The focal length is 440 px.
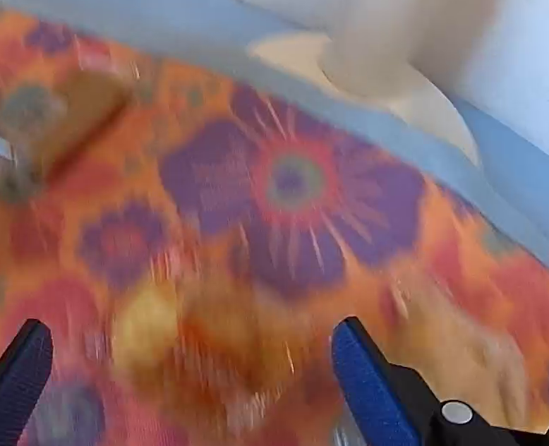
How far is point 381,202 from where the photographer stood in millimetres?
192

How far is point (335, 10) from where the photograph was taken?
0.278 m

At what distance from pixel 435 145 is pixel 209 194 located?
0.129 metres

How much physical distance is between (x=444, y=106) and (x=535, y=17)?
9.2 centimetres

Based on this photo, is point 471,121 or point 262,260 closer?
point 262,260

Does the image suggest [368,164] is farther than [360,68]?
No

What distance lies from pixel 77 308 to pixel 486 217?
205 millimetres

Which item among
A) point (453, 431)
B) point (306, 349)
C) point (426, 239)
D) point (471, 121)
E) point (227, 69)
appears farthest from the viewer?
point (471, 121)

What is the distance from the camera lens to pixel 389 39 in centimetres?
21.0

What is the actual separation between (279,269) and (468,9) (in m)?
0.211

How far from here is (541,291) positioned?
207 mm

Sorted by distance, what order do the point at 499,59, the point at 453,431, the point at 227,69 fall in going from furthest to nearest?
the point at 499,59 > the point at 227,69 > the point at 453,431

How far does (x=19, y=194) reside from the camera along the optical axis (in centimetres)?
17.5

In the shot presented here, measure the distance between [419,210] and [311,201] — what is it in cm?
5.2

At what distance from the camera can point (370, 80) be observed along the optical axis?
23.2cm

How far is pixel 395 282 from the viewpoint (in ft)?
0.600

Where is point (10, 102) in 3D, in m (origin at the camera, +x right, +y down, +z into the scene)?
(-0.142, -0.067, 0.200)

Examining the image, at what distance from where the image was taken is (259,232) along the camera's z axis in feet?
0.591

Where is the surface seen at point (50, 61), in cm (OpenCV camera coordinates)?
(-12.8, -9.6, 21.8)

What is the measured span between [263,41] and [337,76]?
0.060m

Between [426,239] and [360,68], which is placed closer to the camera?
[426,239]

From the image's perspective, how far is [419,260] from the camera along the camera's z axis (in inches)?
7.38

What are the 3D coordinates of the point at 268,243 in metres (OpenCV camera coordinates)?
(-0.002, 0.008, 0.179)
